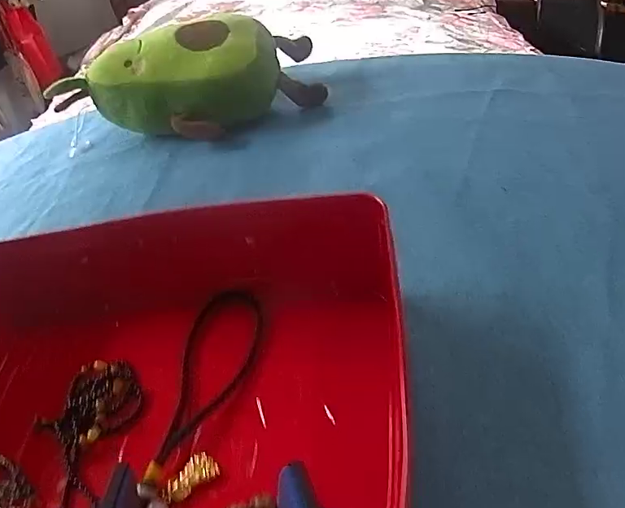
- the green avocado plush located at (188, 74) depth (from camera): 404 mm.
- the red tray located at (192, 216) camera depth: 250 mm.
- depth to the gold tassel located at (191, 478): 202 mm.
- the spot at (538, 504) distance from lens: 177 mm.
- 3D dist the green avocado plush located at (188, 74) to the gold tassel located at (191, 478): 330 mm.
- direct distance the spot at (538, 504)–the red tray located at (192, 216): 212 mm.
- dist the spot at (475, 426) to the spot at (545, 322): 75 mm.
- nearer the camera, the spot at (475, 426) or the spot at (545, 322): The spot at (475, 426).
